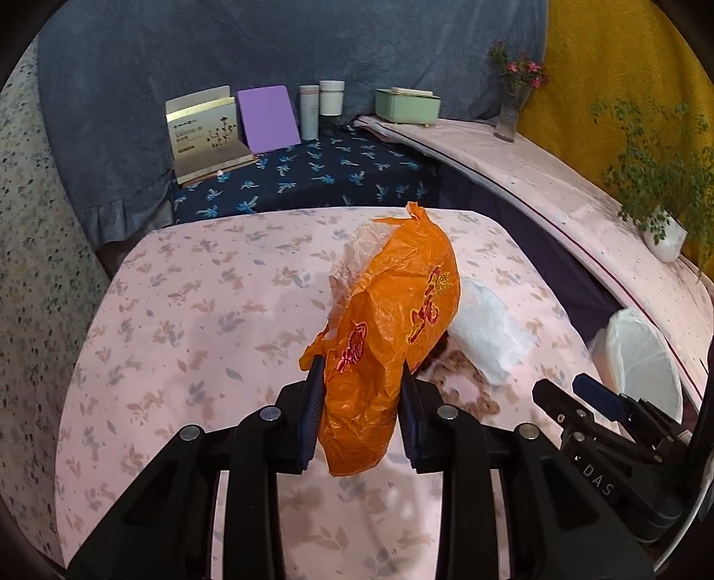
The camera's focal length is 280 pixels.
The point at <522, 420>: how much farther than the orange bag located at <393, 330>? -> 12 centimetres
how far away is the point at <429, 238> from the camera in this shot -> 13 centimetres
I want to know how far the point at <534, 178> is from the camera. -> 60 centimetres
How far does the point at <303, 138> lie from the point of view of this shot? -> 79 centimetres
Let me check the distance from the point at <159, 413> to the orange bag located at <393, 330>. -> 25 centimetres
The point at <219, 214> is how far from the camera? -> 47 centimetres
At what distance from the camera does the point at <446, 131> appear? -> 79 centimetres
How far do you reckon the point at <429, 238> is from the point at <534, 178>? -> 71 centimetres
